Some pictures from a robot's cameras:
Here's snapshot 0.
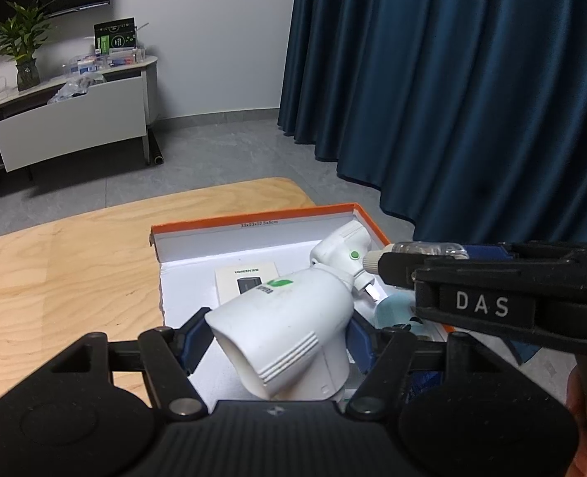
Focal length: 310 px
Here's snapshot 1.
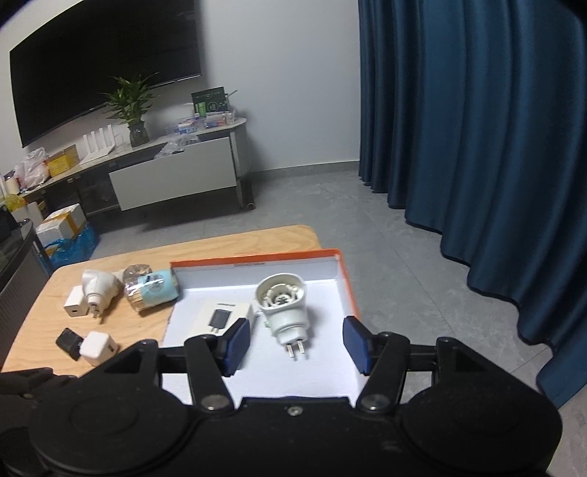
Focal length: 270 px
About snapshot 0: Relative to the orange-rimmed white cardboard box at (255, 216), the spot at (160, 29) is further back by 31.4 in.
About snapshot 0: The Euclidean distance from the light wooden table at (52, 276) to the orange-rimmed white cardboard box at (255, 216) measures 9.5 in.
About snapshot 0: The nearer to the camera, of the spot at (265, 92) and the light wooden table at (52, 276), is the light wooden table at (52, 276).
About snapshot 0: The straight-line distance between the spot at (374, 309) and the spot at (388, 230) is 32.3 in.
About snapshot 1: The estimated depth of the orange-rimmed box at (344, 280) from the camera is 11.9 in.
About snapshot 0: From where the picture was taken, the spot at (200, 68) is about 53.1 in away.
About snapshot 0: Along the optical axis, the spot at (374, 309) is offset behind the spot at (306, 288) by 6.6 in.
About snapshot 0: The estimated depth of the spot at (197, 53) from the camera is 50.6 in.
